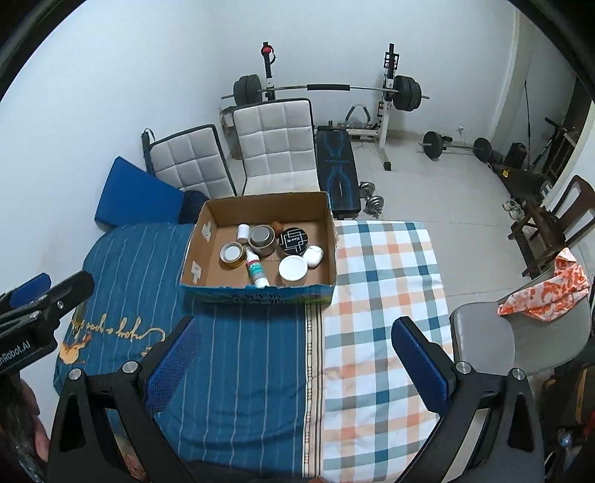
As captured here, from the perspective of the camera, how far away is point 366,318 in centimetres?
48.1

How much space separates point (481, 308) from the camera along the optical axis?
69.4cm

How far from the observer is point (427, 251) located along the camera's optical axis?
55.1 cm

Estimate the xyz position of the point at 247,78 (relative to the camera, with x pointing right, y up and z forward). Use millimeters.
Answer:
(-364, 1313, 1337)

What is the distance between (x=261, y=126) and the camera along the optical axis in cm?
100.0

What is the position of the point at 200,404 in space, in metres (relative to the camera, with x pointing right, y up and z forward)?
(-0.212, -0.340, 0.398)

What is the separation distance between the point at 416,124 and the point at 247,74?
5.609ft

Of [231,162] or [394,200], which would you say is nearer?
[394,200]

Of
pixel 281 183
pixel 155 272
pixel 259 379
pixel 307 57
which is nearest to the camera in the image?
pixel 259 379

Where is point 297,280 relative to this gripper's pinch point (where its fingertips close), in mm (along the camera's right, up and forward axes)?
(2, -27, 373)

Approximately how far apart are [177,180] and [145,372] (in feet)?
3.897

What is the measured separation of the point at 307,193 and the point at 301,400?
47.3cm

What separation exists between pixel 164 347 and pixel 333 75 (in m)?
2.147

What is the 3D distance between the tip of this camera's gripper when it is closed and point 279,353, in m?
0.377

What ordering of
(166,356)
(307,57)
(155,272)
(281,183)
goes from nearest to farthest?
1. (166,356)
2. (155,272)
3. (281,183)
4. (307,57)

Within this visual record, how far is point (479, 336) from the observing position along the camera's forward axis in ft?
2.089

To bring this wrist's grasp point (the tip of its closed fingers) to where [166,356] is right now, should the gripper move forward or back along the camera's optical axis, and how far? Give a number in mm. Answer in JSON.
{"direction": "back", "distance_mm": 57}

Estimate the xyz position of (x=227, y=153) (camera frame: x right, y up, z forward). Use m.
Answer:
(-0.638, 0.928, 1.948)

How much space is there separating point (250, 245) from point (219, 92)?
1.746 meters

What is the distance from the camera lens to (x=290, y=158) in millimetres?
1145

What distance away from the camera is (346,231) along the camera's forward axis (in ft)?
1.994

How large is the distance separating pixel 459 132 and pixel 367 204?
1.701 m

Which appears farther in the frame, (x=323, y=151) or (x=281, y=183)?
(x=323, y=151)

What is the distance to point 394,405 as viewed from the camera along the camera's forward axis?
0.369 meters

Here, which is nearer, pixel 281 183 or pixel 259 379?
pixel 259 379

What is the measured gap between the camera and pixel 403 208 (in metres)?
1.544

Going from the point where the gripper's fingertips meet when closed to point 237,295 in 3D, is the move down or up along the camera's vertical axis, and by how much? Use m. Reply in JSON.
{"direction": "down", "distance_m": 0.055}
